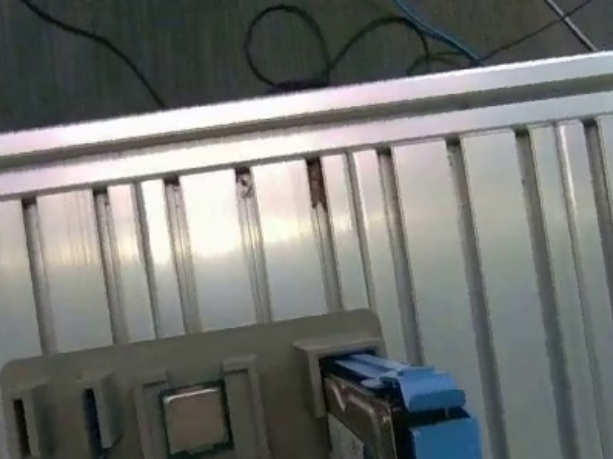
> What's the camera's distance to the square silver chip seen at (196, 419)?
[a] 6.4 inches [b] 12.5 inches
[b] 12.5 inches
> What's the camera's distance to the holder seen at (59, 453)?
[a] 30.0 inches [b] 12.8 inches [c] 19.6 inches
[b] 12.8 inches
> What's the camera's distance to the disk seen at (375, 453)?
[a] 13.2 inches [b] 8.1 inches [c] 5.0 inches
[b] 8.1 inches
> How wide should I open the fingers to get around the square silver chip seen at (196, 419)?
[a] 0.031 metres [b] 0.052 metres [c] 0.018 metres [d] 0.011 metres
[a] 0.031 metres
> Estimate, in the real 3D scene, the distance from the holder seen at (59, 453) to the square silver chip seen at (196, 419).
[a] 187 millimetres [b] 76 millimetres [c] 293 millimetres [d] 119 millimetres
[b] 76 millimetres
